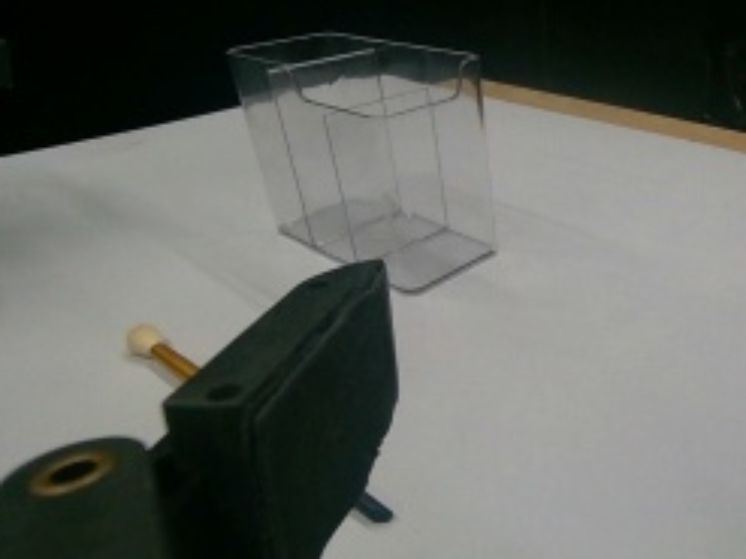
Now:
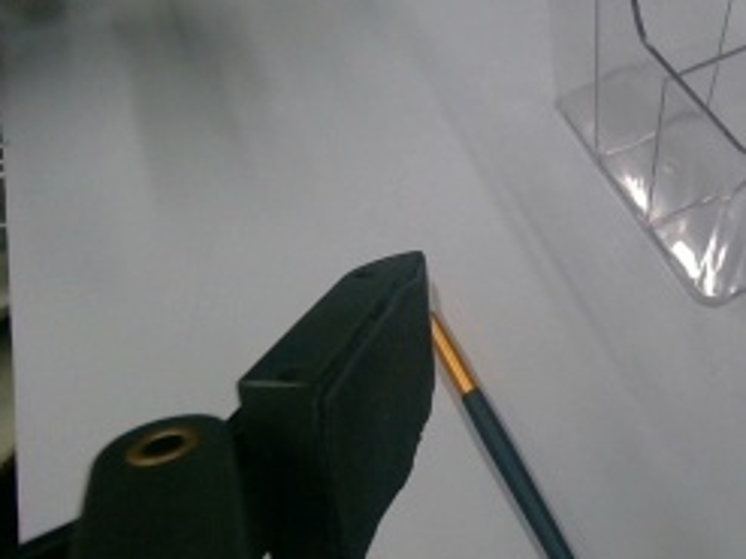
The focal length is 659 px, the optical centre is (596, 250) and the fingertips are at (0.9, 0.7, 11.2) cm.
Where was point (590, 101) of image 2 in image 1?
[304, 224]
